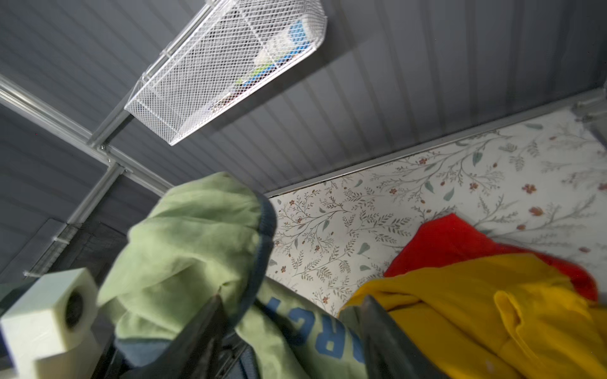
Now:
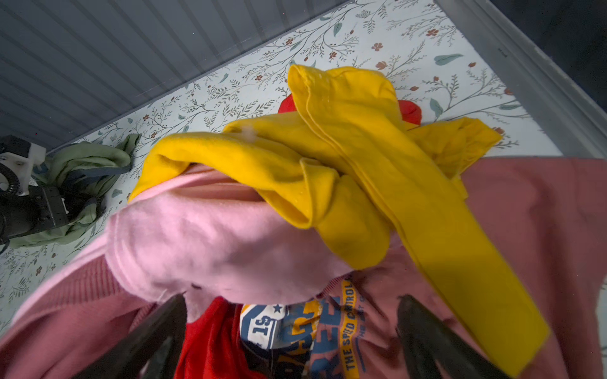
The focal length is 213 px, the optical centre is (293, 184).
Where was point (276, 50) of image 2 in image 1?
[409, 166]
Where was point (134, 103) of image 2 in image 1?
[280, 185]
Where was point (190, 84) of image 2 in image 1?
[327, 182]
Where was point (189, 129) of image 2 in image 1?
[330, 224]
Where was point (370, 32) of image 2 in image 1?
[518, 169]
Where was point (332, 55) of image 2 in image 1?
[473, 186]
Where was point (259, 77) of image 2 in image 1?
[393, 190]
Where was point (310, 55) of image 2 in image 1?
[447, 180]
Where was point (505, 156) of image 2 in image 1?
out of view
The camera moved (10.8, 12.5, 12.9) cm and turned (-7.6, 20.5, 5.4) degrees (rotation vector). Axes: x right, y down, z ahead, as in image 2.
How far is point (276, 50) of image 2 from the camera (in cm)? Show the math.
In image 1: (409, 166)
Lens distortion: small, but non-square pixels can throw off triangulation
Depth by eye: about 42.4 cm
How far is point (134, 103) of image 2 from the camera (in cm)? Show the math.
In image 1: (280, 185)
Lens distortion: small
Without the rotation = (280, 185) rotated by (7.6, -20.5, -5.4) degrees = (196, 160)
Disparity in x = 196 - 134 = 62 px
Pixels from centre = 196 - 293 = -97 px
Depth = (focal length * move right - pixels from centre * move ahead) / disparity = (213 * 10.8 - (-97) * 12.9) / 62 = (2300.4 - (-1251.3)) / 62 = 3551.7 / 62 = 57.3 cm
